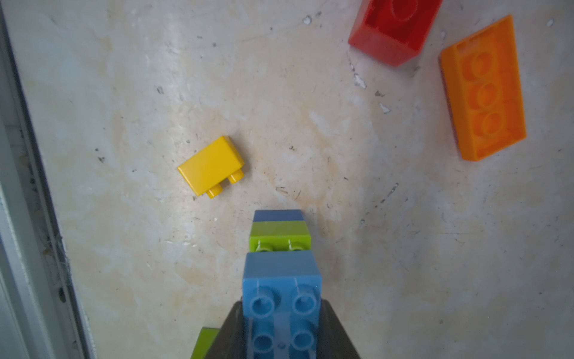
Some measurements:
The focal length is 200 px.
For my depth test, please say which of point (125, 263) and point (276, 236) is the farther object. Answer: point (125, 263)
Are the camera and point (264, 240) separated by more than 6.1 cm? Answer: yes
So is point (230, 206) further from the camera than 20 cm, would you say? Answer: no
Say the depth of point (223, 231). Measure in centimetres. Answer: 13.8 cm
Judge whether point (415, 58) lies more than 20 cm away from the camera. Answer: no
Say how far point (415, 58) is from point (276, 236). Measure in centimetres. Answer: 12.6 cm
